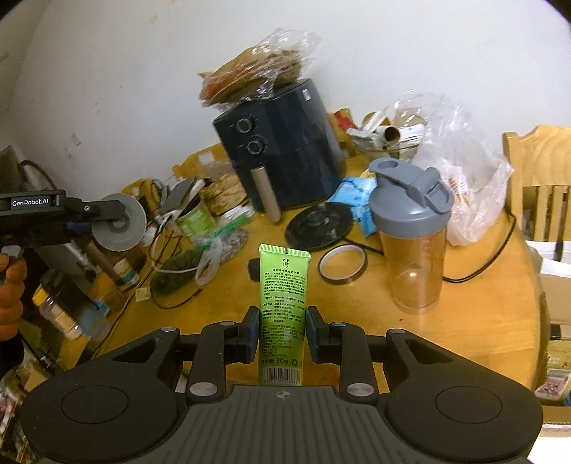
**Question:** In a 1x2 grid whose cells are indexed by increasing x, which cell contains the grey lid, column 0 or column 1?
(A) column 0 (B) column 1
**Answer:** (B)

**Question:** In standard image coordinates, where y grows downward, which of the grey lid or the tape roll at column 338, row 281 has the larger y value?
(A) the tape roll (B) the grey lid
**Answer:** (A)

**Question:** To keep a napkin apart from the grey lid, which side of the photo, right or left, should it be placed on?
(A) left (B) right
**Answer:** (A)

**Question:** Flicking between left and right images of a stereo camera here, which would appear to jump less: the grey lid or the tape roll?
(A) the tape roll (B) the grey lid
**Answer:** (A)

